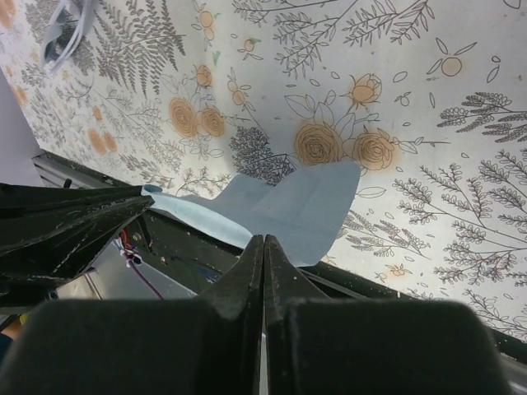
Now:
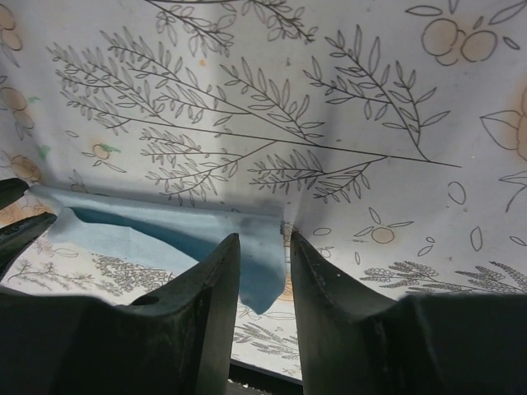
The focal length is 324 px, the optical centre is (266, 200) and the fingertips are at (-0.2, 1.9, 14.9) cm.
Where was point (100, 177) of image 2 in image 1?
[246, 69]
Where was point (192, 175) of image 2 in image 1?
[304, 47]
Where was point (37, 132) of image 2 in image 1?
[215, 41]
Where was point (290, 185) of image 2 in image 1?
[372, 35]
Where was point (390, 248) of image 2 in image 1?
[460, 79]
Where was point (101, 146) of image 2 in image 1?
[250, 40]
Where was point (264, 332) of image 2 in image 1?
[357, 218]
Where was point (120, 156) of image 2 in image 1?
[260, 45]
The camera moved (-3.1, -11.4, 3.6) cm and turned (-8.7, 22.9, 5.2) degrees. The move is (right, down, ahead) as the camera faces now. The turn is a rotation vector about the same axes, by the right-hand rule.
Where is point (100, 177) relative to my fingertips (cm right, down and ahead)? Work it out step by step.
In image 1: (246, 69)
Lens distortion: small
Without the rotation = (246, 69) rotated by (8.7, -22.9, -5.2) degrees = (79, -6)
Shift in y = -6 − 177 = -183 px
Pixels from centre = -6 − 200 = -206 px
Depth = (focal length × move down − pixels from centre × move ahead) ÷ shift = (324 × (-11.4) − (-206) × 3.6) ÷ (-183) = (-3693.6 − (-741.6)) ÷ (-183) = -2952 ÷ (-183) = 16.1 cm
Right of the camera ≈ -8.4 cm
Down from the camera ≈ -1.2 cm
From the fingertips = (right, down, depth) − fingertips = (-8.4, -1.2, 16.1) − (-0.2, 1.9, 14.9) = (-8.2, -3.1, 1.2) cm
If I closed now, would that point be between the fingertips? no
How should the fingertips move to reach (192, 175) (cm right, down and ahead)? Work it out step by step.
In image 1: (304, 47)
Lens distortion: small
Without the rotation = (304, 47) rotated by (8.7, -22.9, -5.2) degrees = (150, -25)
Shift in y = -25 − 175 = -200 px
Pixels from centre = -25 − 200 = -225 px
Depth = (focal length × move down − pixels from centre × move ahead) ÷ shift = (324 × (-11.4) − (-225) × 3.6) ÷ (-200) = (-3693.6 − (-810)) ÷ (-200) = -2883.6 ÷ (-200) = 14.4 cm
Right of the camera = (x − centre x) × depth ÷ focal length = (192 − 266) × 14.4 ÷ 324 = -3.3 cm
Down from the camera = (y − centre y) × depth ÷ focal length = (175 − 200) × 14.4 ÷ 324 = -1.1 cm
From the fingertips = (right, down, depth) − fingertips = (-3.3, -1.1, 14.4) − (-0.2, 1.9, 14.9) = (-3.1, -3.0, -0.5) cm
If I closed now, would that point be between the fingertips? no
